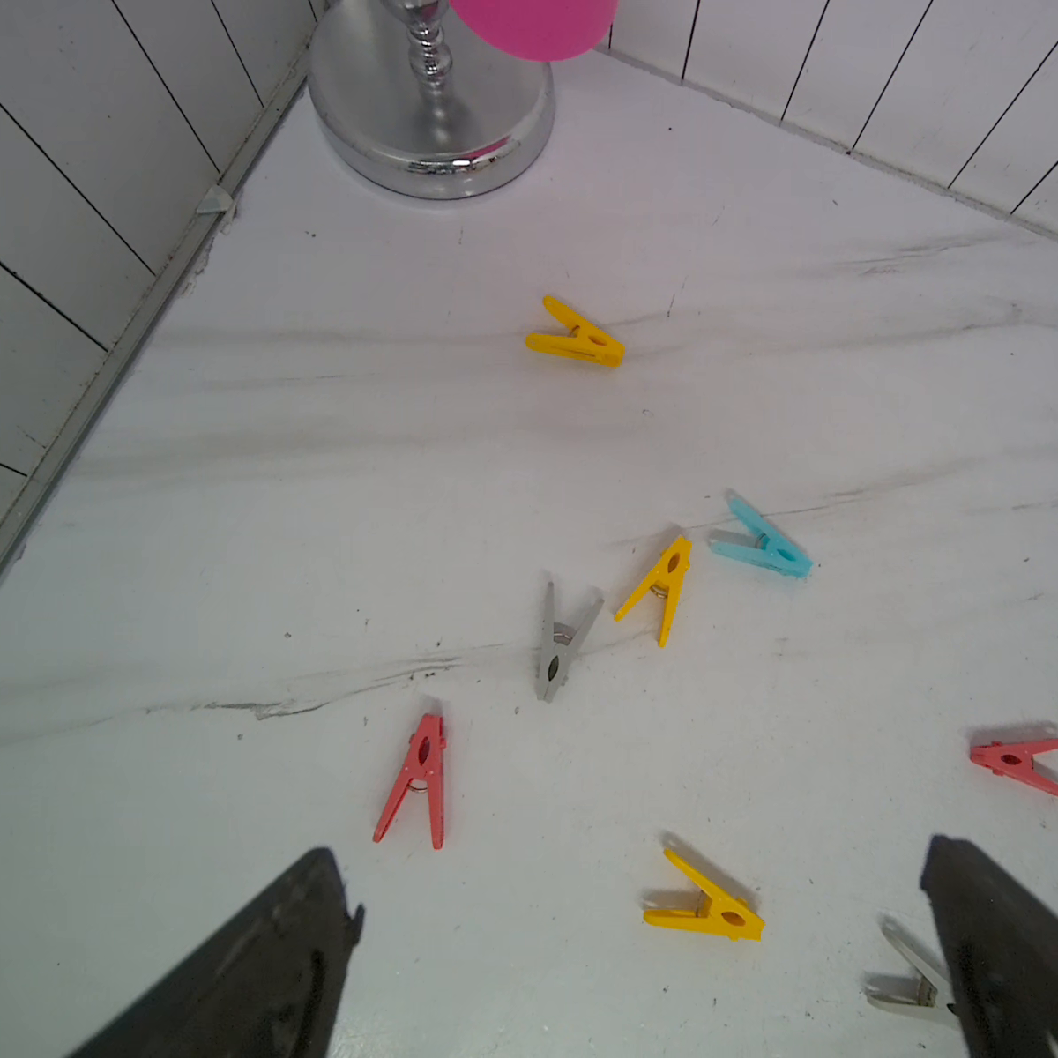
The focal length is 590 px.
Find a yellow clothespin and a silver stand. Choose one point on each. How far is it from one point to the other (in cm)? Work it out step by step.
Yellow clothespin: at (713, 905), depth ≈ 27.9 cm
Silver stand: at (430, 138), depth ≈ 35.6 cm
Difference in the image plane ≈ 41.7 cm
Depth difference = 35.6 − 27.9 = 7.7 cm
Distance = √(difference in the image plane² + depth difference²) = √(41.7² + 7.7²) = 42.4 cm
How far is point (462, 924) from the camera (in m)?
0.272
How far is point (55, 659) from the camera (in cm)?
27.6
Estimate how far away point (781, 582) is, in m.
0.334
